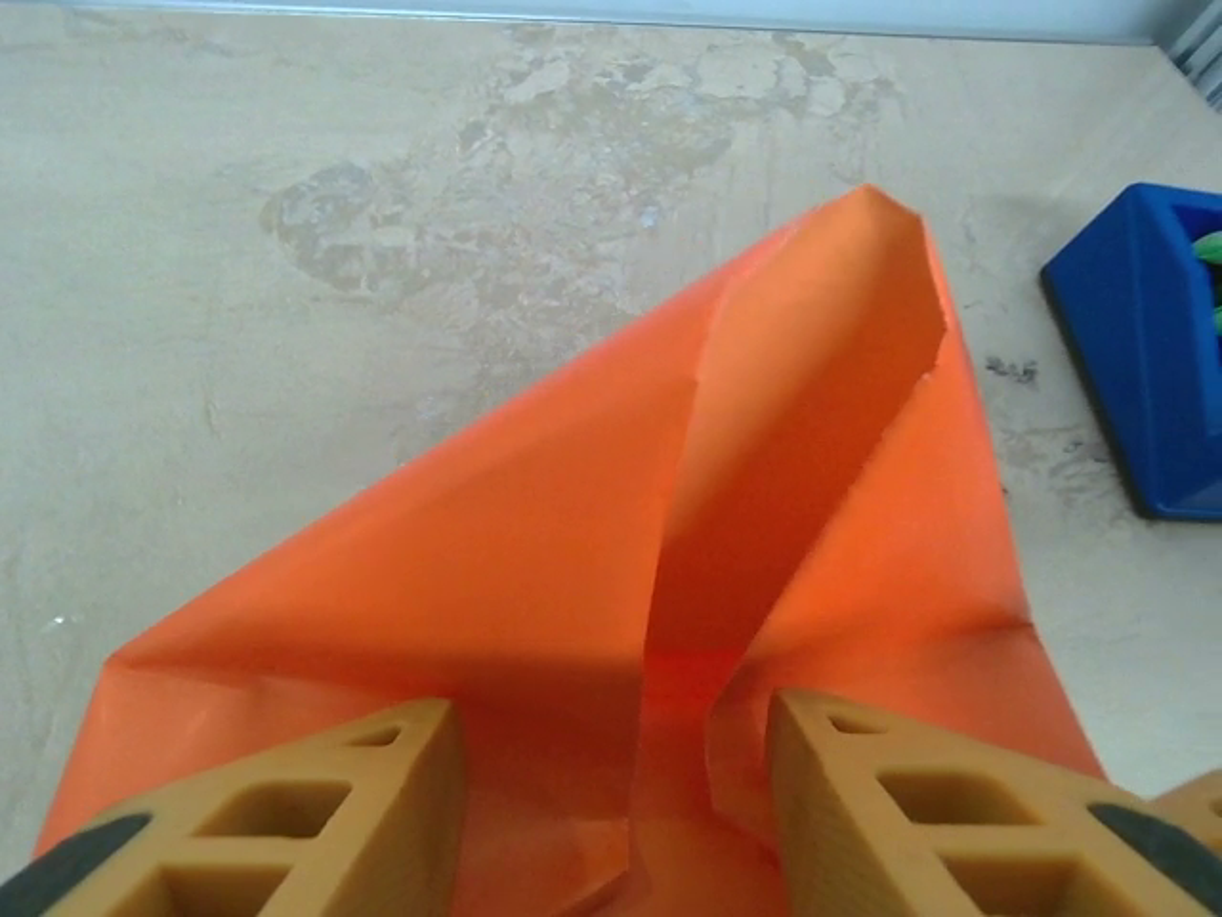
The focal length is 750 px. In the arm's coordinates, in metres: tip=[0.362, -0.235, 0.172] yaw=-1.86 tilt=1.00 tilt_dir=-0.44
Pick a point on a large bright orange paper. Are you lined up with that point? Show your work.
Large bright orange paper: at (569, 520)
Spot straight below the gripper: (609, 725)
Gap right in the image: about -0.010 m
Gap up in the image: about 0.018 m
Image right, in the arm's axes = (cos(yaw), sin(yaw)) = (cos(-1.86), sin(-1.86)) = (-0.285, -0.958)
Image up, in the arm's axes = (-sin(yaw), cos(yaw)) = (0.958, -0.285)
Move = gap right * image right + gap up * image up = -0.010 * (-0.285, -0.958) + 0.018 * (0.958, -0.285) = (0.020, 0.004) m
Goal = tip + move = (0.362, -0.235) + (0.020, 0.004) = (0.382, -0.231) m
Distance to move = sqrt(0.020^2 + 0.004^2) = 0.02040 m
Lined up (within 0.02 m)? 0.02040 >= 0.02, so no
